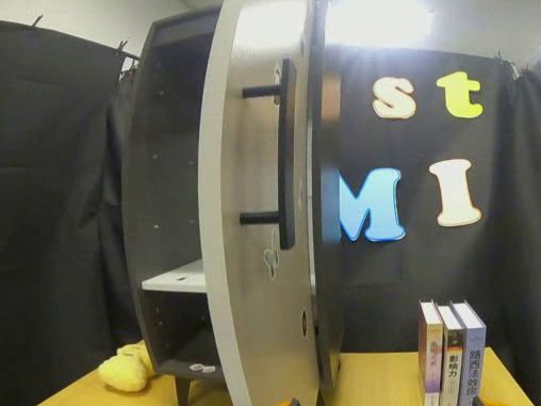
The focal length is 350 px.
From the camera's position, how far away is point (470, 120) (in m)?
1.167

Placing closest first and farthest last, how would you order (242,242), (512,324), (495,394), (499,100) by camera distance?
(242,242), (495,394), (512,324), (499,100)

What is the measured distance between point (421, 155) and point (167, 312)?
3.405 feet

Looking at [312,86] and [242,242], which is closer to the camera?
[242,242]

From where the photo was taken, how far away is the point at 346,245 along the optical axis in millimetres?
1156

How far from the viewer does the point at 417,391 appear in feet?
2.020

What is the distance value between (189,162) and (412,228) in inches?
30.94

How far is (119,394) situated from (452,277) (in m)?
1.163

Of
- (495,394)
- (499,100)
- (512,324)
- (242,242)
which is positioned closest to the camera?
(242,242)

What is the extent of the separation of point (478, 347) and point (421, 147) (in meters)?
0.940

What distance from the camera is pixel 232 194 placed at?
8.28 inches

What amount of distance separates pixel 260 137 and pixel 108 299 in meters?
1.236

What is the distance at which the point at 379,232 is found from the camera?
1139 millimetres

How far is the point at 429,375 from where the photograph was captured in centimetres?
52.4

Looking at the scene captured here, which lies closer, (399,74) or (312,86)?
(312,86)

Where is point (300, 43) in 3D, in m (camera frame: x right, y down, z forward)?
(0.023, -0.255, 0.435)

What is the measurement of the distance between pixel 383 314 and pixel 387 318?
1.7 centimetres

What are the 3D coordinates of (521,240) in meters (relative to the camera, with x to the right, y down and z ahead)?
(0.841, 0.124, 0.923)

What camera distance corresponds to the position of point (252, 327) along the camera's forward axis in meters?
0.233

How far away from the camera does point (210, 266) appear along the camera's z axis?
0.198 meters

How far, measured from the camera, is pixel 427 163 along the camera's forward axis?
3.818 ft

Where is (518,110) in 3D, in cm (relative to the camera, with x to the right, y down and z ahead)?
(95.3, -48.3, 108.3)
